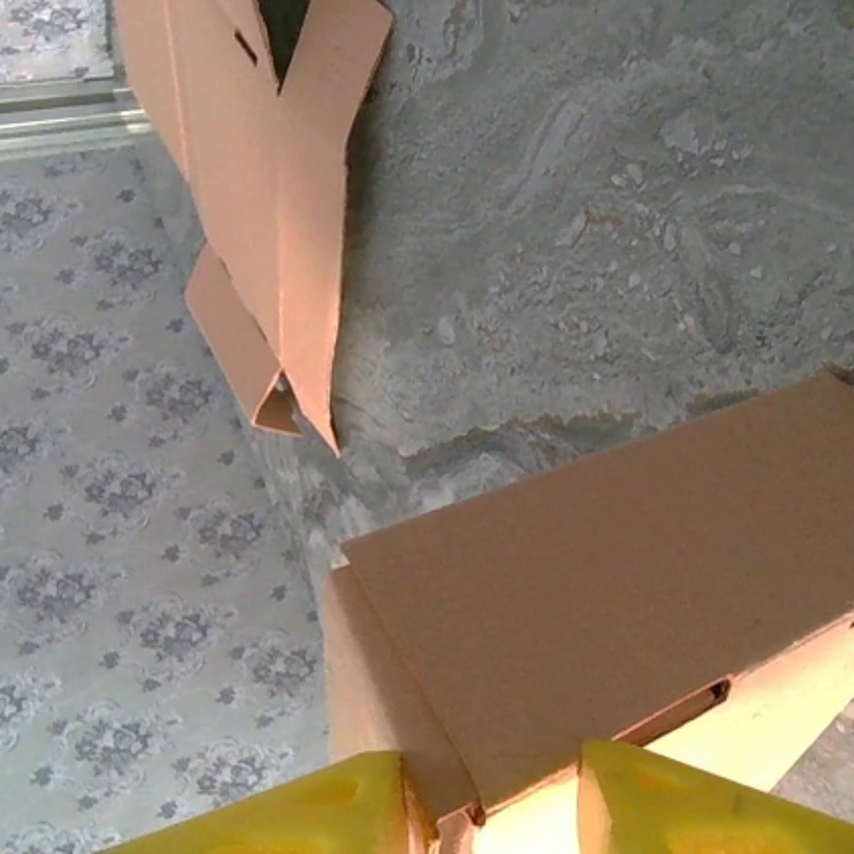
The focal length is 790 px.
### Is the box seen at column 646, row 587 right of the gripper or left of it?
right

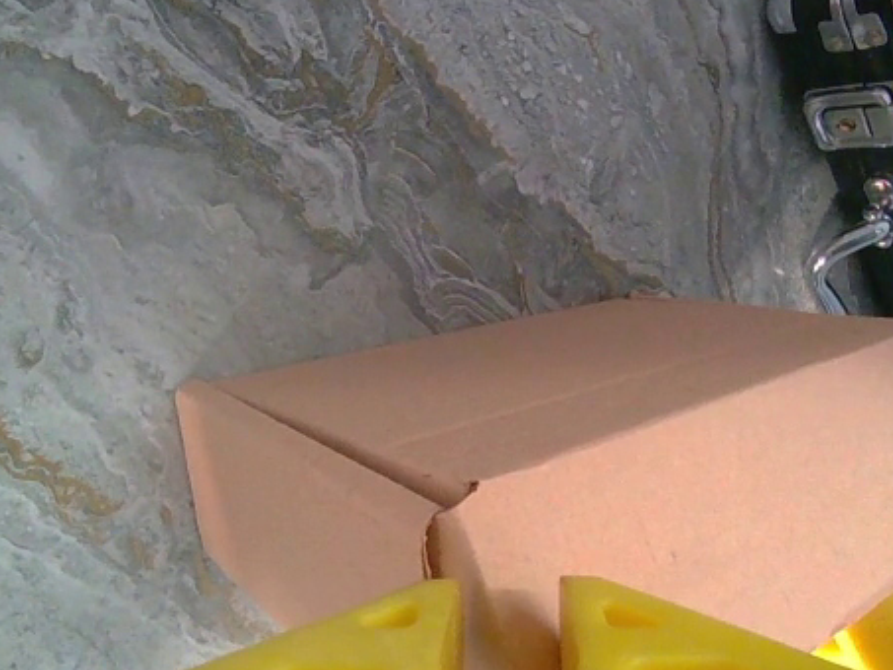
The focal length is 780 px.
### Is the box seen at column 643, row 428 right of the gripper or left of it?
right

